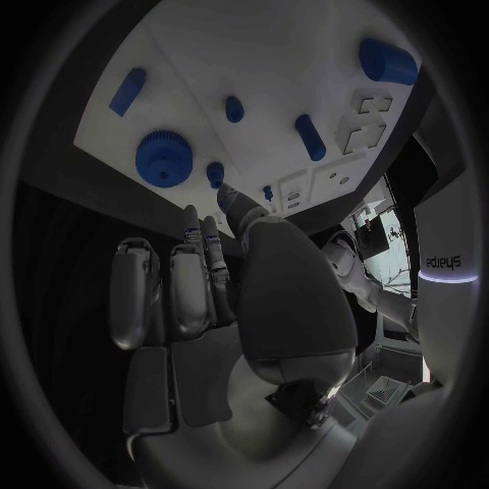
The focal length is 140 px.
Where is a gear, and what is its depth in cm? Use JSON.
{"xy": [162, 156], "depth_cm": 10.8}
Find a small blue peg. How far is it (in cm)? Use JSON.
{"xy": [215, 172], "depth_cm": 15.7}
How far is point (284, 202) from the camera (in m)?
0.28
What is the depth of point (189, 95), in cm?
8.3
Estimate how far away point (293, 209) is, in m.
0.33
